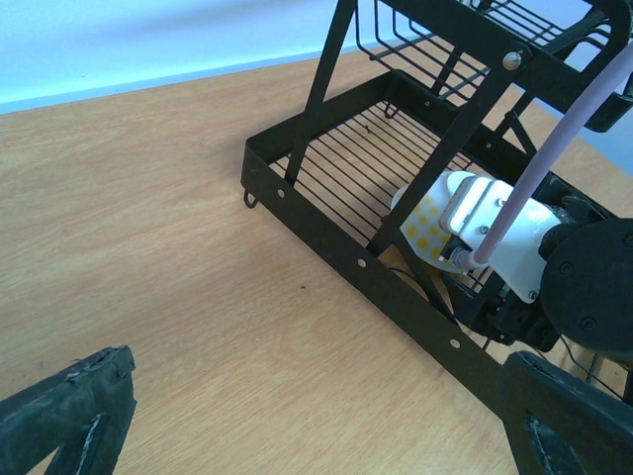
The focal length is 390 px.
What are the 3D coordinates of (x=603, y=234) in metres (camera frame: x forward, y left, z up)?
(0.166, -0.126, 0.000)

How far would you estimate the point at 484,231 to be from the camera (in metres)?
0.24

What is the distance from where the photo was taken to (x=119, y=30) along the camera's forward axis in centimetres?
42.3

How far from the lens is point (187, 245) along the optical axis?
357mm

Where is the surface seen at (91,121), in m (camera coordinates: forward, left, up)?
(0.417, 0.241, 0.123)

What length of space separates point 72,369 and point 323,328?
27.8 cm

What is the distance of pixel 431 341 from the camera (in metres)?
0.33

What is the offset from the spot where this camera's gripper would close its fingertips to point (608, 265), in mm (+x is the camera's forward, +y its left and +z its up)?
(66, -123, 21)

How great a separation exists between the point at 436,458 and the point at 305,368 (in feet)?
0.41

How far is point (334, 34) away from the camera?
0.770ft

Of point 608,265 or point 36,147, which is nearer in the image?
point 608,265

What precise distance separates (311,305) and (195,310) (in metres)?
0.10

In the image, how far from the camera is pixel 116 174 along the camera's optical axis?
38.4 cm

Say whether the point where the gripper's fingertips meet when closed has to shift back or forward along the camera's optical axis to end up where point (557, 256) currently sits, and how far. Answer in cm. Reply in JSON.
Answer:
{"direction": "forward", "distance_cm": 8.5}

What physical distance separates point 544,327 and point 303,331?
0.604 ft

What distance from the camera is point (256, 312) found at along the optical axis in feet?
1.10

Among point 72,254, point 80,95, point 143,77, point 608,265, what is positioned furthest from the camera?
point 143,77

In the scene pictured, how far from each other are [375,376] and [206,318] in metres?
0.15

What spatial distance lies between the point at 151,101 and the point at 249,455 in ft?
1.29

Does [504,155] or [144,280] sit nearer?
[144,280]

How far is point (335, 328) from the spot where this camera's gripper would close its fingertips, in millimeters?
255

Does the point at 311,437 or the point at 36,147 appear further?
the point at 36,147

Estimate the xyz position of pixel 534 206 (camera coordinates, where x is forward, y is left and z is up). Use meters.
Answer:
(0.230, -0.132, 0.017)

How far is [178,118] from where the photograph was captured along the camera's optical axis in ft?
1.48

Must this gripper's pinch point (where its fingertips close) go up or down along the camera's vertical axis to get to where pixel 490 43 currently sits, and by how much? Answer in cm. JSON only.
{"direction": "up", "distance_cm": 12.7}

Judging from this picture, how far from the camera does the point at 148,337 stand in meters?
0.30

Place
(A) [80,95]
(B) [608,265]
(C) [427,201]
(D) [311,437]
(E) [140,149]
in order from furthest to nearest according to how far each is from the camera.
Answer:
(A) [80,95] → (E) [140,149] → (C) [427,201] → (D) [311,437] → (B) [608,265]
